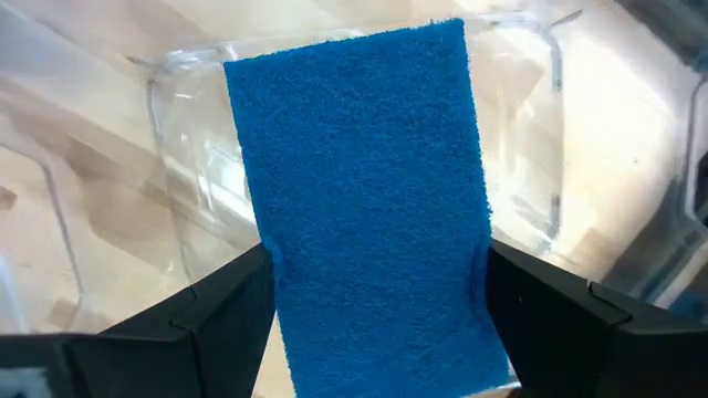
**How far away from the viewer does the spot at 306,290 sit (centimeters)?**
The camera sees the spot at 306,290 at a depth of 9.5 cm.

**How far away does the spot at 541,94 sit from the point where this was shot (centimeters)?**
The z-distance from the camera to the spot at 541,94 is 20.2 cm.

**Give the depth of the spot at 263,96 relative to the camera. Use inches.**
In this image, the depth of the spot at 263,96 is roughly 3.5 in.

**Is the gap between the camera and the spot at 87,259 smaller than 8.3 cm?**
Nope

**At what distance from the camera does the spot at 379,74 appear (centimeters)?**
The distance from the camera to the spot at 379,74 is 8.9 cm.

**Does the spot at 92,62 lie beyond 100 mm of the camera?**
Yep

